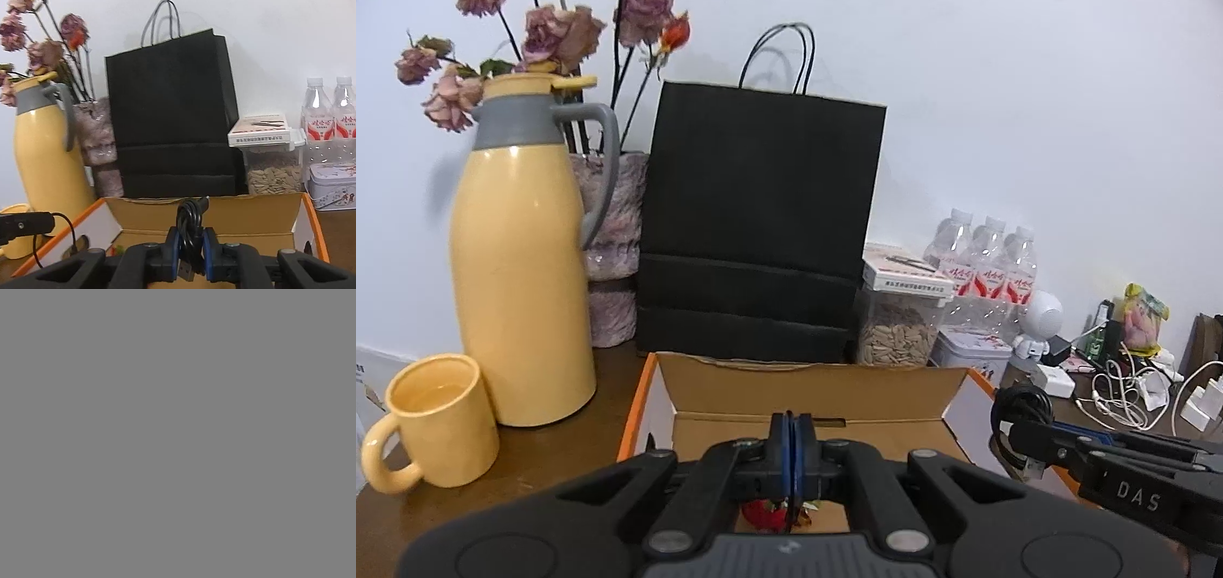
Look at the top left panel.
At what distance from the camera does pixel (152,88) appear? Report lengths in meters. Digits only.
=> 0.483
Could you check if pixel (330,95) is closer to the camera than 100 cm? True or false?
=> True.
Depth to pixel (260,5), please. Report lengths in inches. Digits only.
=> 18.1
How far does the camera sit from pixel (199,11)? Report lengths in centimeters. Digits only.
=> 51.1
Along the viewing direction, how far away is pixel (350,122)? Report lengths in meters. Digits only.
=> 0.403
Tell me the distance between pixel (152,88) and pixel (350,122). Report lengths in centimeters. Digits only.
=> 38.6
